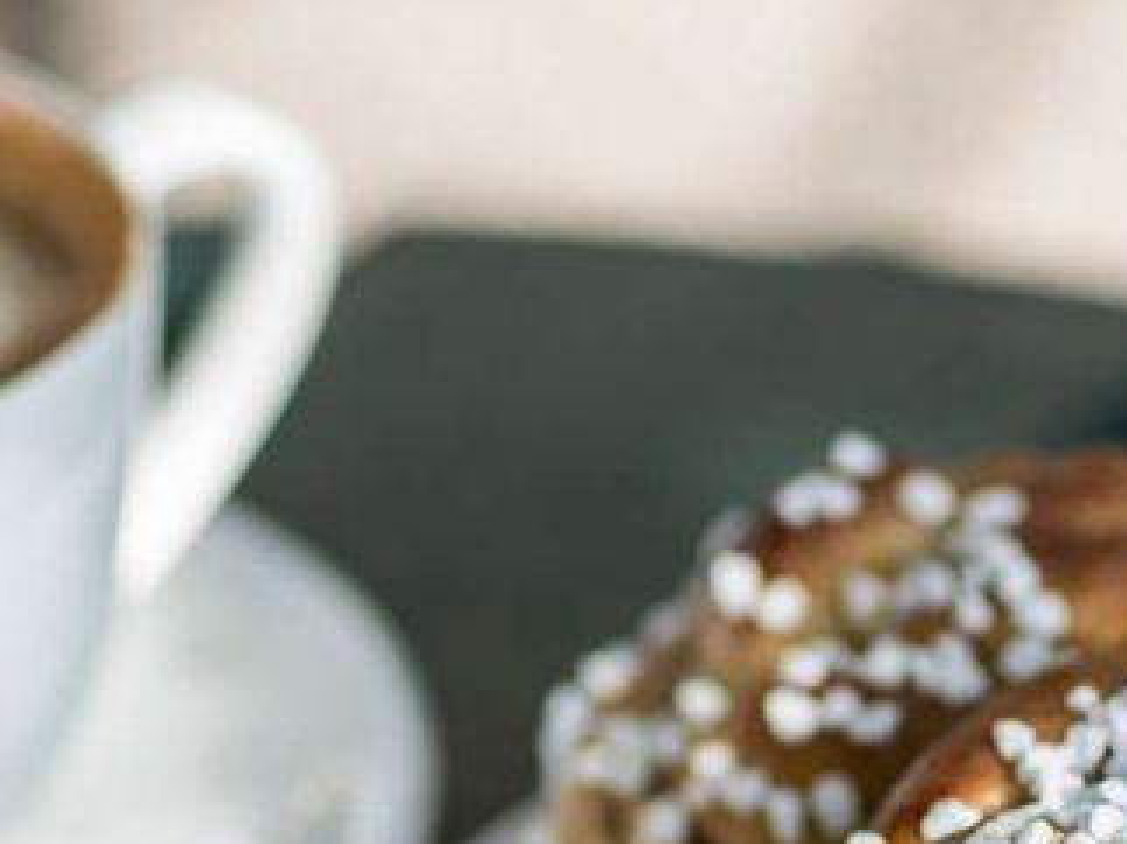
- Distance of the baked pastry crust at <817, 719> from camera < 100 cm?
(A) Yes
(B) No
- A
